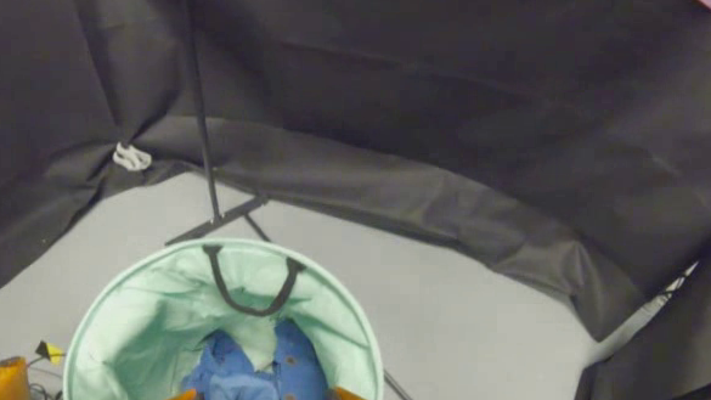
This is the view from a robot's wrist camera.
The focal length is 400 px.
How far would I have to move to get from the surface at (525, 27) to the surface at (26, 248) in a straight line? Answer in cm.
135.6 cm
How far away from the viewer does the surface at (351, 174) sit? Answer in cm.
98.0 cm
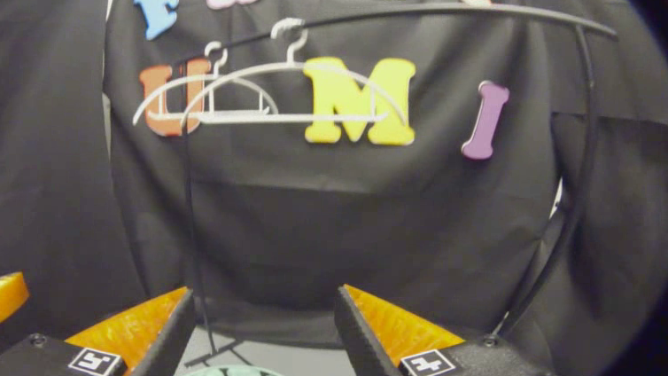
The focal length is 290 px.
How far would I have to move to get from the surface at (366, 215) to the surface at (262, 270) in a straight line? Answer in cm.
45.4 cm
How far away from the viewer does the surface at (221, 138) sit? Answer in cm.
89.2 cm
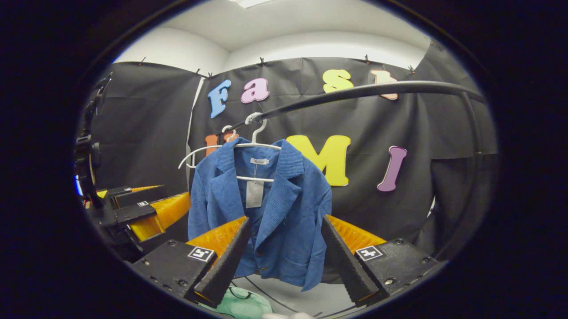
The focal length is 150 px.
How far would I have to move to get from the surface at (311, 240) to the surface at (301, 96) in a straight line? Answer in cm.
87.2 cm
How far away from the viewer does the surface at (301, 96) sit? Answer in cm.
81.2 cm
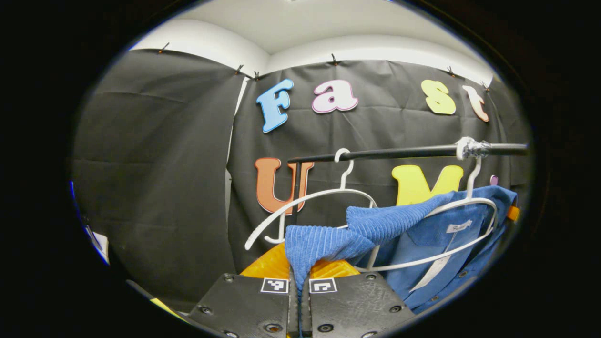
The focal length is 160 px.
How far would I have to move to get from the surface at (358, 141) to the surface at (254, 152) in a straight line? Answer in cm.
50.2 cm
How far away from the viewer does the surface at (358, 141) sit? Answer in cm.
57.5 cm
